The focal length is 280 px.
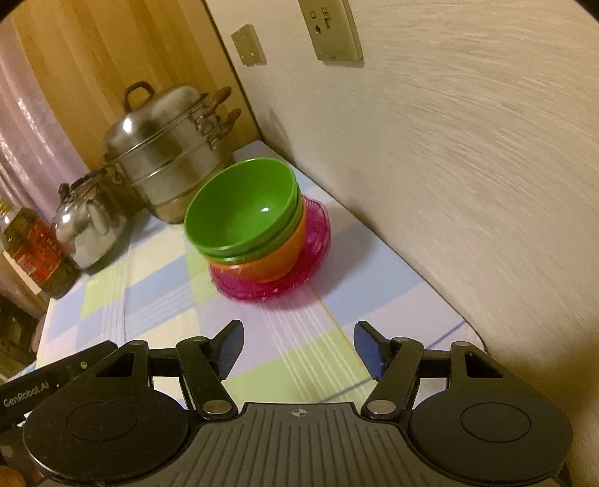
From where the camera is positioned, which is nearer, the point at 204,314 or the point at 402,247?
the point at 402,247

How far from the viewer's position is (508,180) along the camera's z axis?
148mm

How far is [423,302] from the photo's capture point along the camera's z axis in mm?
320

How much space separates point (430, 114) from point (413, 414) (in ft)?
0.722

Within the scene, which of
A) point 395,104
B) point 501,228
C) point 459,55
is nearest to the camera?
point 459,55

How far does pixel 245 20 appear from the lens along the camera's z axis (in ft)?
1.249

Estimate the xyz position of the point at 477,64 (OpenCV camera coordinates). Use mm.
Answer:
(113, -121, 116)

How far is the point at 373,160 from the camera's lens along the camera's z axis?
0.320 m

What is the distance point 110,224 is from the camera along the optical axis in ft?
2.055

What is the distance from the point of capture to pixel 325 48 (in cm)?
24.5

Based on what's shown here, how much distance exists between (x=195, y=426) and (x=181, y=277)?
0.494 m

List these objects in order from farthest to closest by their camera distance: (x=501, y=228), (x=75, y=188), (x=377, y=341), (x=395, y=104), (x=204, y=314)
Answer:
(x=75, y=188) > (x=204, y=314) > (x=395, y=104) > (x=501, y=228) > (x=377, y=341)

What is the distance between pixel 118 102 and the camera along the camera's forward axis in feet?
1.890

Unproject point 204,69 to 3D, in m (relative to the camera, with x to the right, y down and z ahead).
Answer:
(-0.259, -0.534, 0.633)

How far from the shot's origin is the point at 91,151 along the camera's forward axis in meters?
0.615

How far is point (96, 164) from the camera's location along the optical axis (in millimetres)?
643

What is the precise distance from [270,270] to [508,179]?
0.282 meters

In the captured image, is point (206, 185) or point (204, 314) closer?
point (206, 185)

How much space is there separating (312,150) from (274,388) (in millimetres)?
413

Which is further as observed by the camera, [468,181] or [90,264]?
[90,264]

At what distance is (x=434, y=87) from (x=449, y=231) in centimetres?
14.3

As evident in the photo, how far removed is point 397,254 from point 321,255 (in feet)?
0.371

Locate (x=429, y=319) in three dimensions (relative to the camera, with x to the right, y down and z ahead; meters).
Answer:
(0.160, 0.073, 0.303)
